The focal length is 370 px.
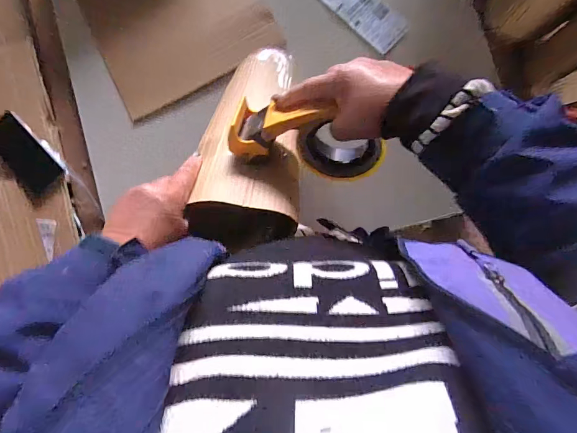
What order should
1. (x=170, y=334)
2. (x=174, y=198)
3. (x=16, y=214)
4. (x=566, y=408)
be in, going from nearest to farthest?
(x=566, y=408) → (x=170, y=334) → (x=174, y=198) → (x=16, y=214)

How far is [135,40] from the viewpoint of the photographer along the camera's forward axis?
736 mm

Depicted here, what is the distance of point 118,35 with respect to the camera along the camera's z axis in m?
0.739

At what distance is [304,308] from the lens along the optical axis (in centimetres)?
21.5

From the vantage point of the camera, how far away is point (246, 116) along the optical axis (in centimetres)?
42.6

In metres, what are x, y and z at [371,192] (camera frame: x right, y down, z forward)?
(0.151, -0.045, 0.681)

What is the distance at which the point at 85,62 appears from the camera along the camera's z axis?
72.8 centimetres

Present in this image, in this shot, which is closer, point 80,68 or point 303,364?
point 303,364

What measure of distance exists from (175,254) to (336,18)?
67.1cm

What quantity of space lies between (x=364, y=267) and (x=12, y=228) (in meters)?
0.697

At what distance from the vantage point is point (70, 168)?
2.361 ft

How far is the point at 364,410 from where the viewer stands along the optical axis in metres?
0.163

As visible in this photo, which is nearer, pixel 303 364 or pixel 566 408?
pixel 566 408

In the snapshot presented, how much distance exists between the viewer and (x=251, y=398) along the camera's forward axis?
0.167 m

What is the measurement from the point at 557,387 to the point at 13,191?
2.708 feet

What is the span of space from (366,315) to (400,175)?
478mm

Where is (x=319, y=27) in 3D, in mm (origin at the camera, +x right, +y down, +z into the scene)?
(60, -376, 720)

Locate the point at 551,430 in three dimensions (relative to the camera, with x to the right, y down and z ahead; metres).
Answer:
(0.091, 0.074, 0.136)

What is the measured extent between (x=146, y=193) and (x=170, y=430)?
25.2 centimetres

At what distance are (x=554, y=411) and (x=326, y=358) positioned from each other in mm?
91

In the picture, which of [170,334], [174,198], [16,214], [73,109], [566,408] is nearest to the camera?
[566,408]

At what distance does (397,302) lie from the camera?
22.4 cm

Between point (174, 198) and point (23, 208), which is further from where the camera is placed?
point (23, 208)
